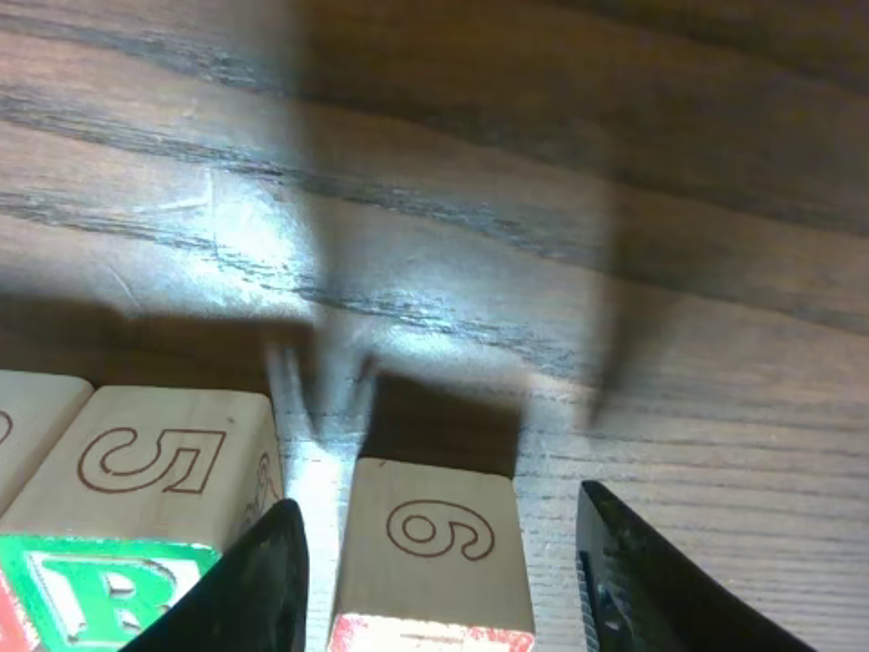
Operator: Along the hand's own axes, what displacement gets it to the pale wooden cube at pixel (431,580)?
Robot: Measured from the fingertips in the gripper frame, the pale wooden cube at pixel (431,580) lies 0.2 cm to the right, 0.0 cm down and 0.8 cm back.
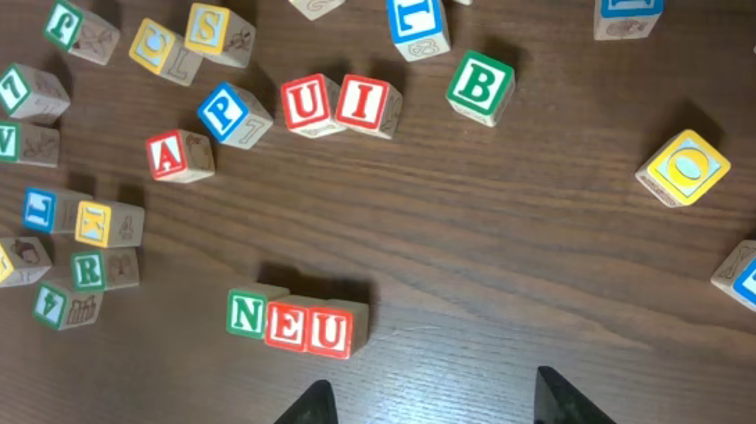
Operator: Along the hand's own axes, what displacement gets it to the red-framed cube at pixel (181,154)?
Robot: Measured from the fingertips in the gripper frame, the red-framed cube at pixel (181,154) lies 16.6 cm to the left, 0.2 cm up and 23.2 cm forward.
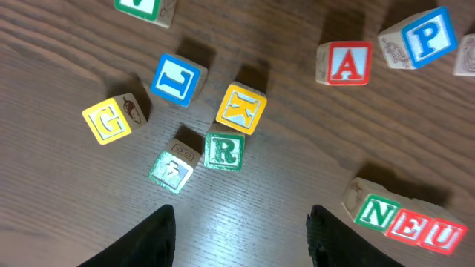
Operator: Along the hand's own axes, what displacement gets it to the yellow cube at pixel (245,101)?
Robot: Measured from the fingertips in the gripper frame, the yellow cube at pixel (245,101) lies 0.5 cm to the right, 1.6 cm up and 9.7 cm forward.
